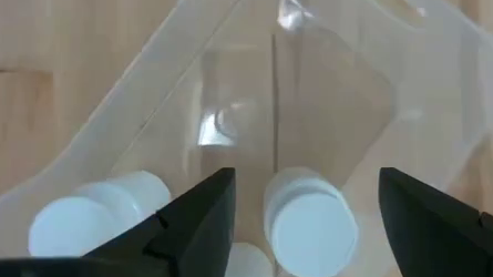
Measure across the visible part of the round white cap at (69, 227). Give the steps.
Real size ≈ 3.4 cm
Opposite edges: (30, 227), (116, 227)
Apparent size = 116 - 30 = 86 px
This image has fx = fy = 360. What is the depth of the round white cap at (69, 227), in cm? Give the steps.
Distance from the camera = focal length * real size / apparent size = 360 * 3.4 / 86 = 14.2 cm
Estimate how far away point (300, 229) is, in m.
0.145
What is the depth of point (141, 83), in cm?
21.6
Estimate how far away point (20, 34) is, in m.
0.213
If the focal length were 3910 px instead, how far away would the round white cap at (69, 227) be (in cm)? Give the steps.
Distance from the camera = focal length * real size / apparent size = 3910 * 3.4 / 86 = 154.6 cm
